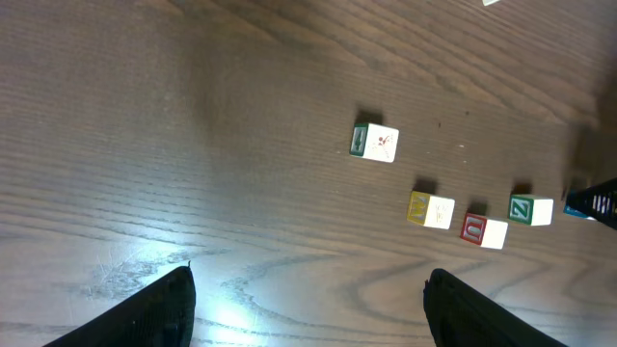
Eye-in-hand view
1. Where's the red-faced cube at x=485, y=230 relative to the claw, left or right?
That's right.
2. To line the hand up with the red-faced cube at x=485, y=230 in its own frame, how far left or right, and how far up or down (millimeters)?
To line the gripper up with the red-faced cube at x=485, y=230 in its own frame, it should move 180 millimeters to the right and 121 millimeters down.
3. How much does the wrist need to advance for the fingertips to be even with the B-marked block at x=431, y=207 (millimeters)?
About 182 millimeters, forward only.
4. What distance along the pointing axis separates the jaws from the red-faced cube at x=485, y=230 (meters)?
Something like 0.19 meters.
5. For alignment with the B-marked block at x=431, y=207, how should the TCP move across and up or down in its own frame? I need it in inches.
Go 5 inches to the right and 3 inches down.
